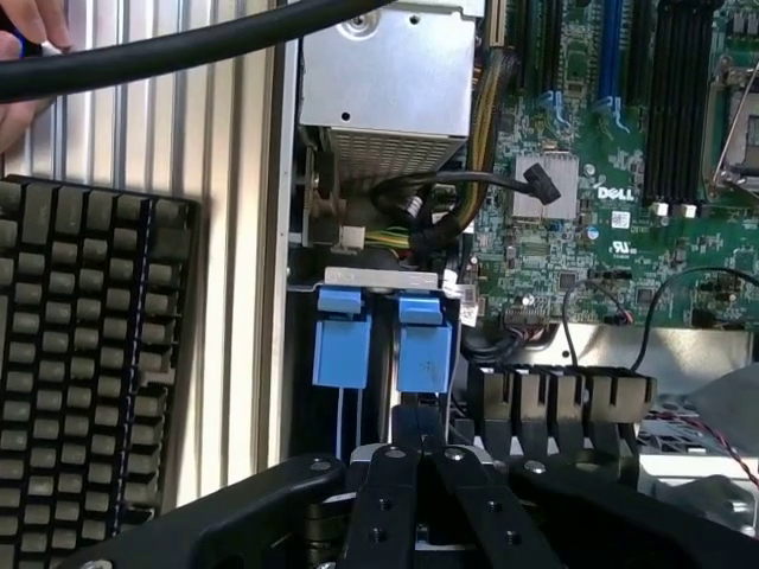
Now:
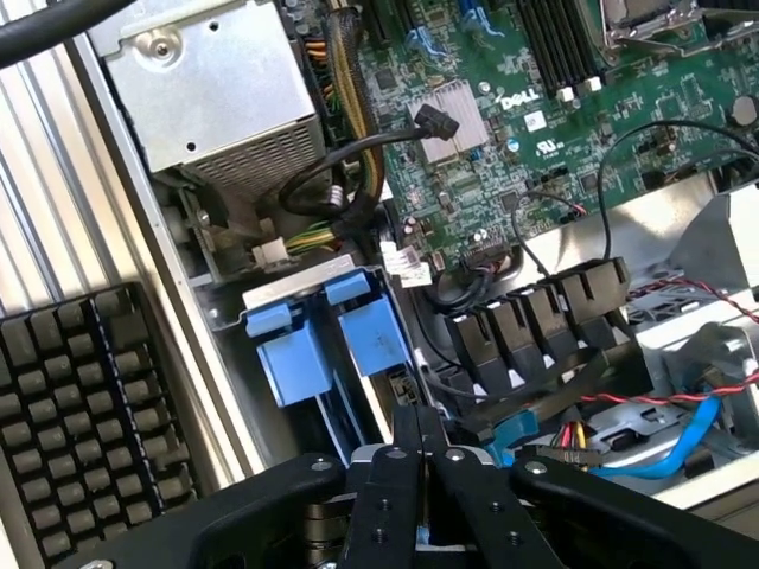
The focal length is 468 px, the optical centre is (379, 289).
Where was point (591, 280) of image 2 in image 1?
[620, 387]
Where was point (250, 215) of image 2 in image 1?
[337, 191]
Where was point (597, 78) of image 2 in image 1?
[693, 207]
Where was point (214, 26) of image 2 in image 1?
[414, 20]
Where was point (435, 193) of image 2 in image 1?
[504, 245]
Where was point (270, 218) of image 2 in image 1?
[346, 201]
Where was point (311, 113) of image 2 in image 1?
[464, 135]
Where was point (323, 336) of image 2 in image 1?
[376, 336]
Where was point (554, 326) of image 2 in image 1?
[569, 415]
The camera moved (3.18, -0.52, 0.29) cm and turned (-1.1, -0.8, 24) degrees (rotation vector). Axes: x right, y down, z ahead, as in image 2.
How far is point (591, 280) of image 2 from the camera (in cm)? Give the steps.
Same point in image 1: (620, 387)
Lens distortion: small
Without the rotation = (620, 387) rotated by (1.1, 0.8, -24) degrees = (645, 270)
Parallax in x = 645 - 591 = 54 px
Pixels from centre = 645 - 379 = 266 px
Depth = (focal length × move right - pixels from centre × move ahead) / parallax = (468 × 3.18 - 266 × 0.29) / 54 = (1488.24 - 77.14) / 54 = 1411.1 / 54 = 26.1 cm
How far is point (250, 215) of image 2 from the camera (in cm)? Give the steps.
Same point in image 1: (337, 191)
Lens distortion: small
Without the rotation = (337, 191) rotated by (1.1, 0.8, -24) degrees = (305, 206)
Parallax in x = 305 - 250 = 55 px
Pixels from centre = 305 - 379 = -74 px
Depth = (focal length × move right - pixels from centre × move ahead) / parallax = (468 × 3.18 - (-74) × 0.29) / 55 = (1488.24 - (-21.46)) / 55 = 1509.7 / 55 = 27.4 cm
